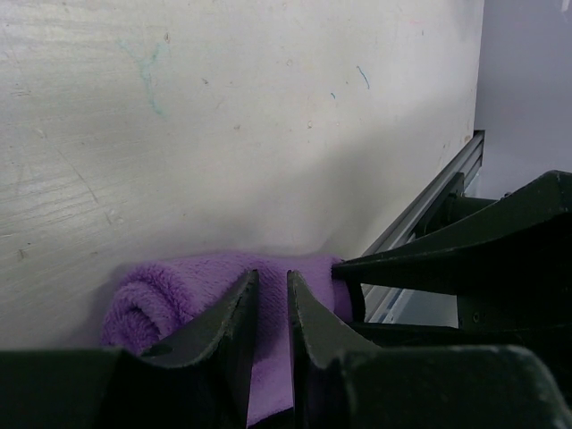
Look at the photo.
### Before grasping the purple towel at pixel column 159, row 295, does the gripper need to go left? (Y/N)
Y

